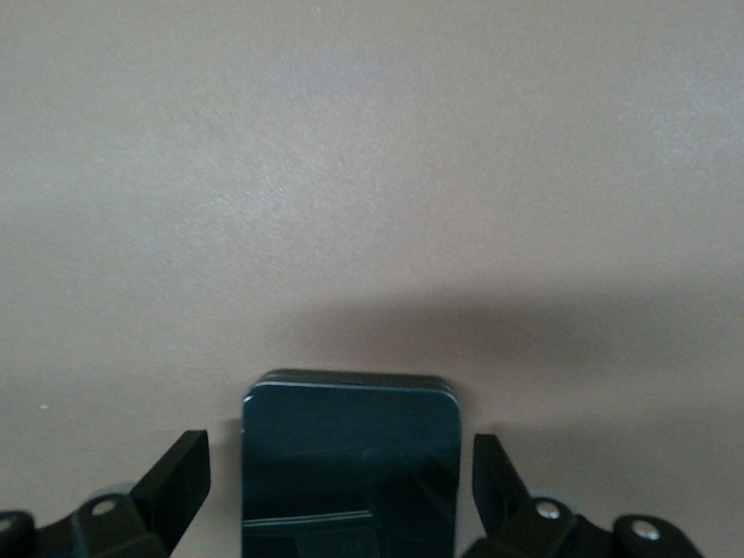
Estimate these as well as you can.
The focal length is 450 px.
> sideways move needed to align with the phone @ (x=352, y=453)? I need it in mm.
right by 3 mm
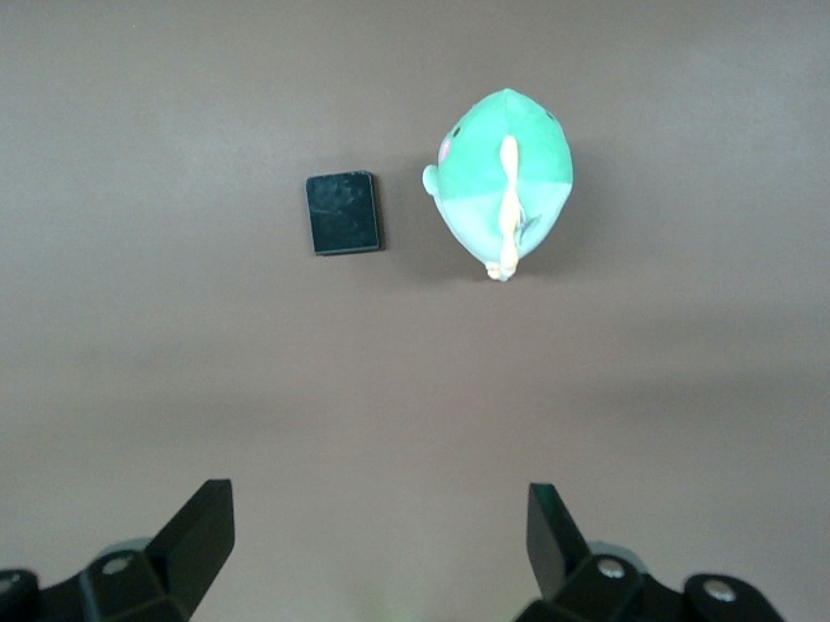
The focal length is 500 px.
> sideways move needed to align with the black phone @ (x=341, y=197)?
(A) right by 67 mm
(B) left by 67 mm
B
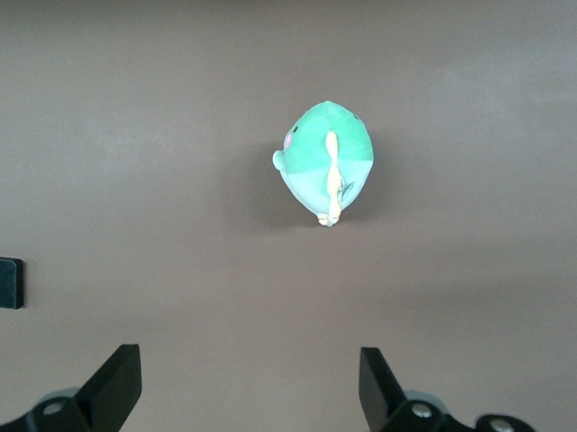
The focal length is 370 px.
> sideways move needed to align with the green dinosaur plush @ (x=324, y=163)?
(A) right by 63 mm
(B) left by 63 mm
A
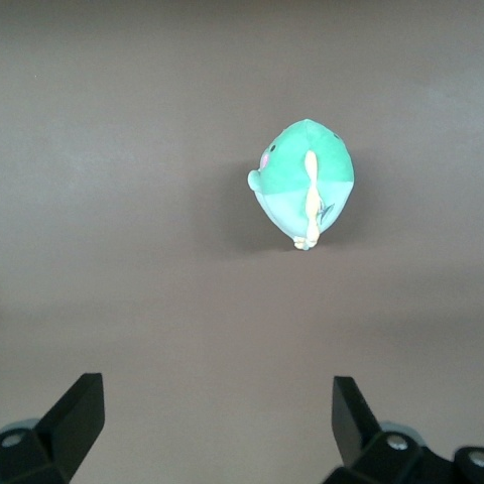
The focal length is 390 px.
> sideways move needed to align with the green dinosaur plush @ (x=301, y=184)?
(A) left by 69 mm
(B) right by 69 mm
B
